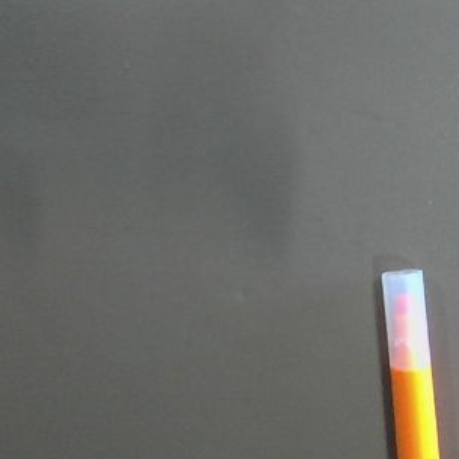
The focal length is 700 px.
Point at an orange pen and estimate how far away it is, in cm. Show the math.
Pixel: (403, 298)
Opposite edges: (393, 403), (434, 400)
Span in the image = sqrt((434 - 393)^2 + (403 - 400)^2) = 41 px
Actual span ≈ 1.6 cm
Depth = focal length * actual span / span in the image = 700 * 1.6 / 41 = 27.3 cm
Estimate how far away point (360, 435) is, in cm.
27.7
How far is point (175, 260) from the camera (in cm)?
28.2
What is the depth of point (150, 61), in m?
0.28
